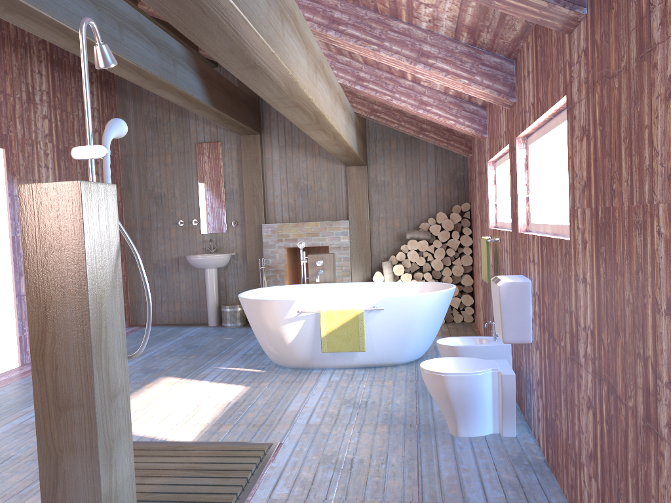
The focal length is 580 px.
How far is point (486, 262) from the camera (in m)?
4.734
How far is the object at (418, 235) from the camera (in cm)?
703.2
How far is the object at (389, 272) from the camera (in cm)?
703.6
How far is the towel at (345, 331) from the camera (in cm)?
481.8
